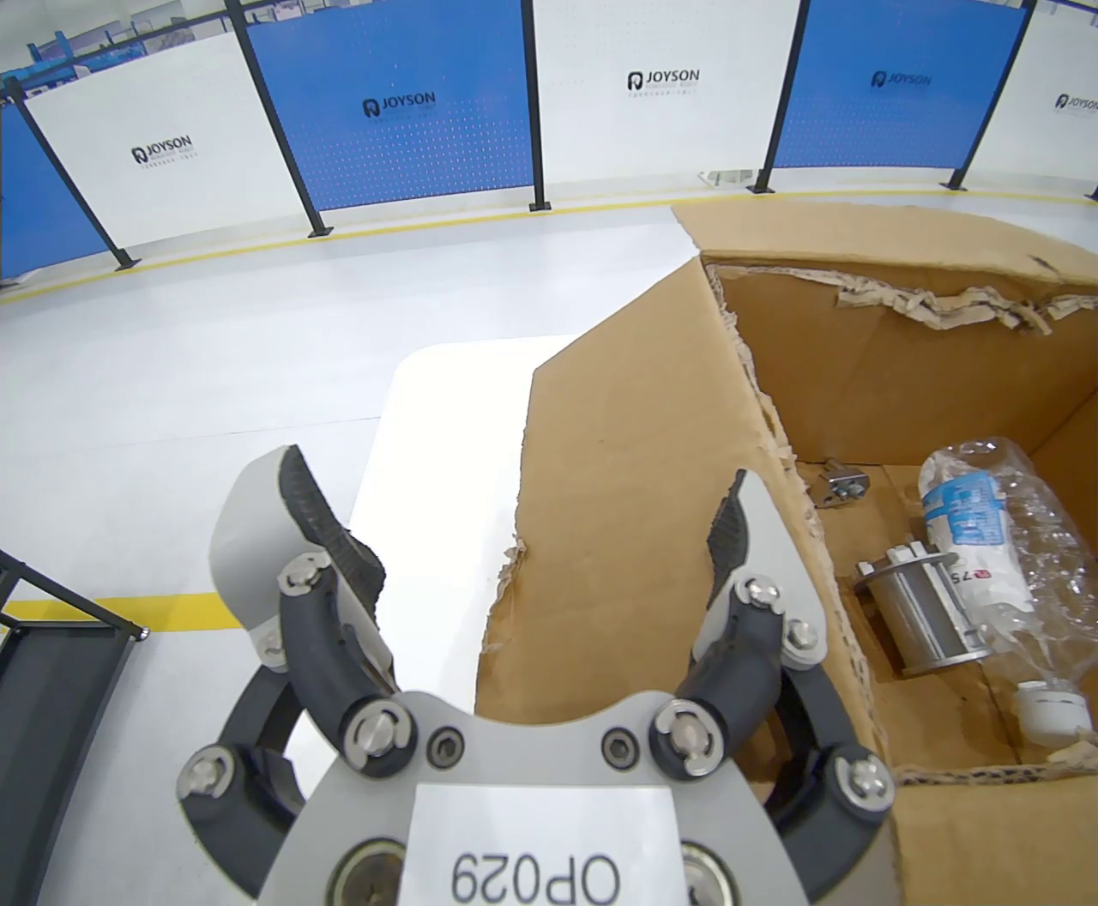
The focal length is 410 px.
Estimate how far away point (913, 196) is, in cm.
253.0
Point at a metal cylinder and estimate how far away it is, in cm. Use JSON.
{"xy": [909, 583], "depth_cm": 21.4}
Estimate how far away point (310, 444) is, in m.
1.383
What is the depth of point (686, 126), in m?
2.382
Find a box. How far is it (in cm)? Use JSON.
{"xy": [875, 338], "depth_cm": 23.5}
